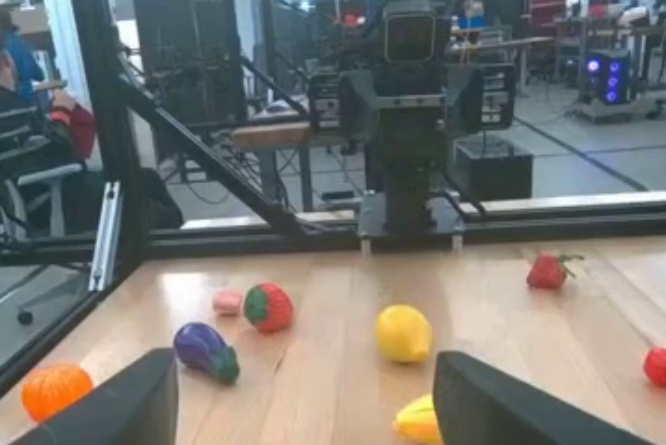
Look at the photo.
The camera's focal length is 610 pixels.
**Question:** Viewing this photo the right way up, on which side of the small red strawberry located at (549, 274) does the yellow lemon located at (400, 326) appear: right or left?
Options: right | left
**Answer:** left

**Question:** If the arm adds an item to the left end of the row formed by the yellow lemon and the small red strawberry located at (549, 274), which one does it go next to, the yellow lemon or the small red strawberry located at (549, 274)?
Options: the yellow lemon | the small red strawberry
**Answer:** the yellow lemon

